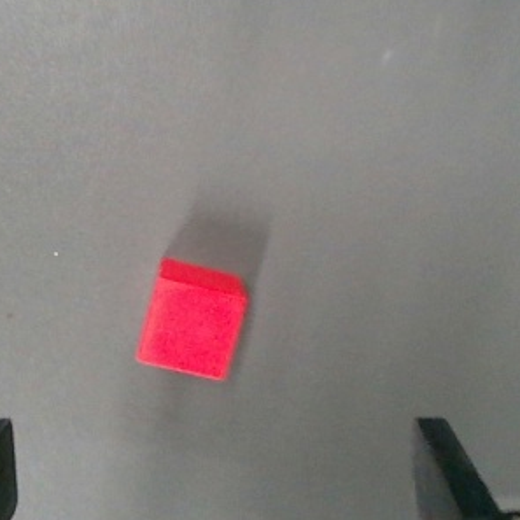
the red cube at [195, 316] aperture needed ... 3.4 cm
